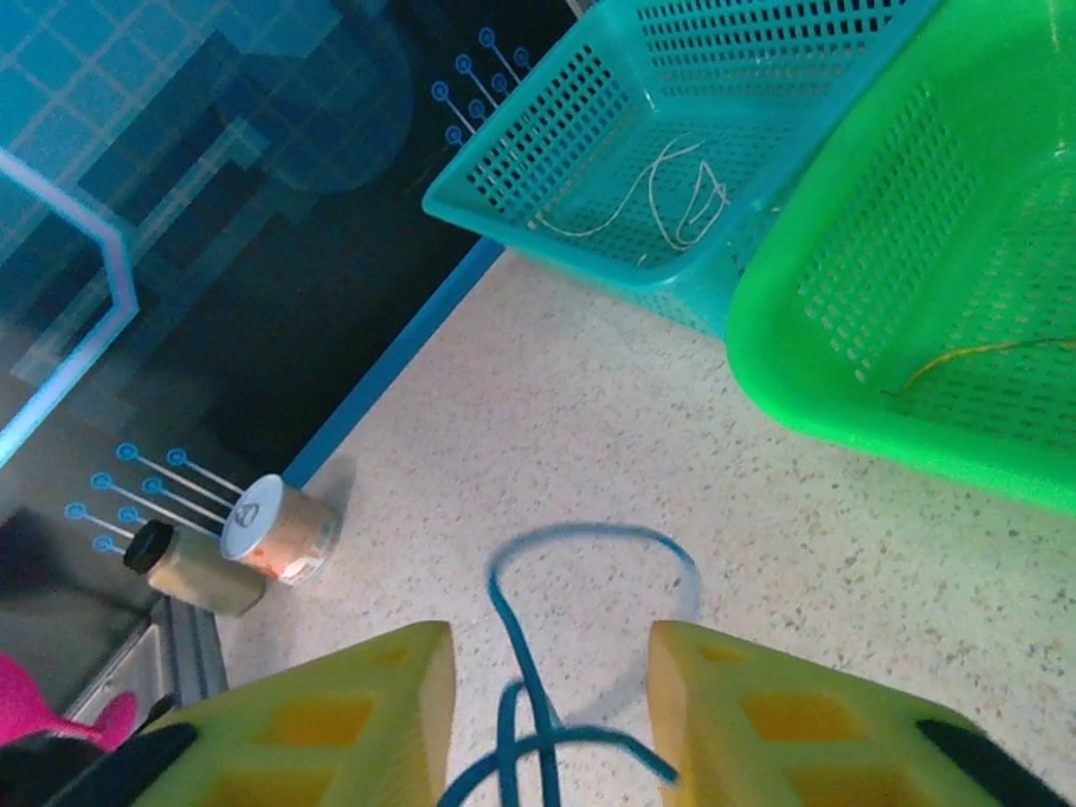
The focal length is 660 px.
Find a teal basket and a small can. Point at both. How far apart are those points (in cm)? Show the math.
Teal basket: at (730, 84), depth ~ 53.1 cm
Small can: at (281, 530), depth ~ 51.1 cm
Difference across the image ~ 50.5 cm
Depth difference = 53.1 - 51.1 = 2.0 cm
Straight-line distance = sqrt(difference across the image**2 + depth difference**2) = sqrt(50.5**2 + 2.0**2) = 50.5 cm
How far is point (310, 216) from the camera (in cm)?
63.2
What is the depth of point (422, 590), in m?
0.454
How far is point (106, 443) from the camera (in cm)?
61.0
